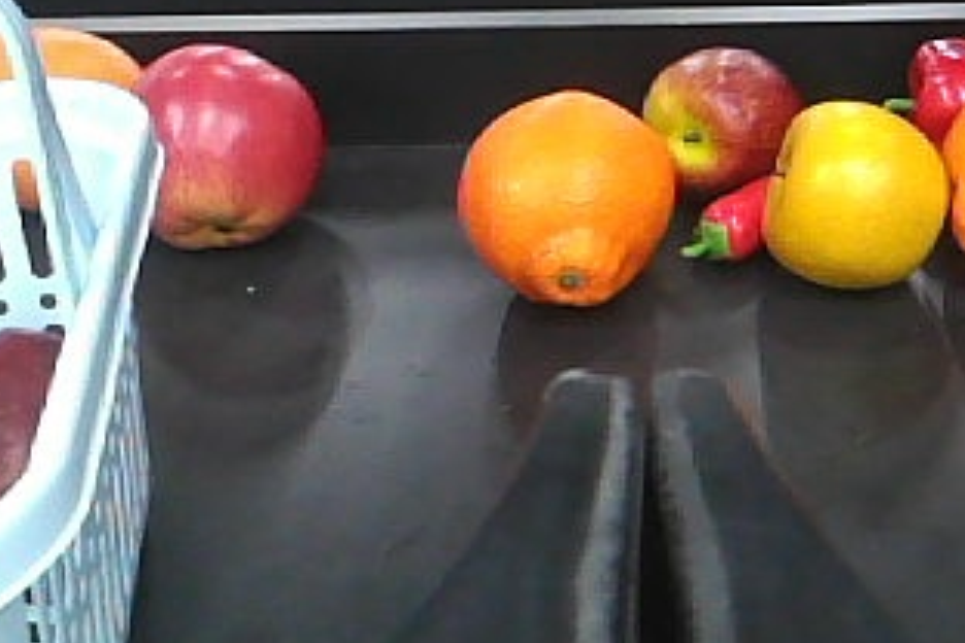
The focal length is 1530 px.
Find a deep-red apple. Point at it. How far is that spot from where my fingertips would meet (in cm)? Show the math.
Where the fingertips would meet: pixel (641, 490), depth ≈ 12.0 cm
Deep-red apple: pixel (242, 131), depth ≈ 70.5 cm
Forward = object depth − fingertip depth = 70.5 − 12.0 = 58.5 cm
Right of the fingertips ≈ -18.3 cm
Down from the fingertips ≈ -2.0 cm
Straight-line distance = √(forward² + right² + down²) = √(58.5² + (-18.3)² + (-2.0)²) = 61.3 cm
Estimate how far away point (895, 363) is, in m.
0.63
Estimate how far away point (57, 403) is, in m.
0.37
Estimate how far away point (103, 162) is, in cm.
50.9
